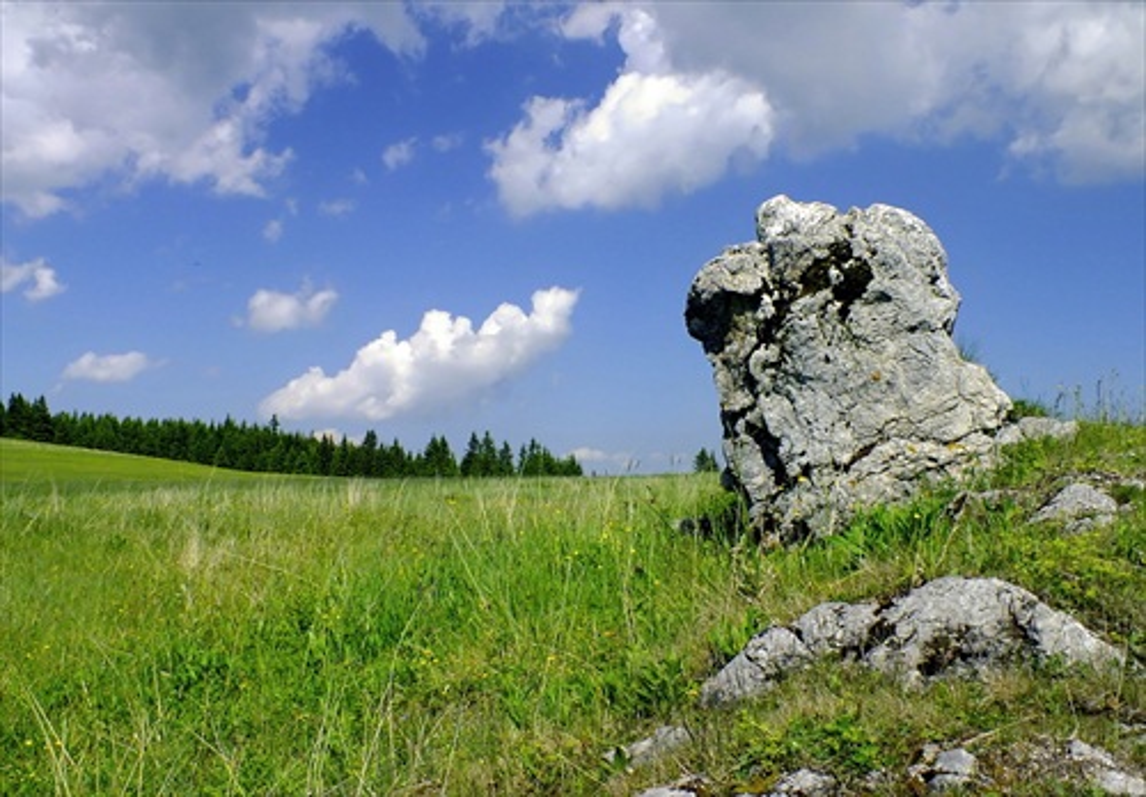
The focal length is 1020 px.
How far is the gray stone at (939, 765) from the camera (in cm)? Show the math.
Endpoints: (908, 769), (978, 768)
True size ≈ 30.2 cm
Size in the image = √((978 − 908)² + (769 − 768)²) = 70 px
Depth = focal length × true size ÷ size in the image = 1020 × 30.2 ÷ 70 = 440.1 cm
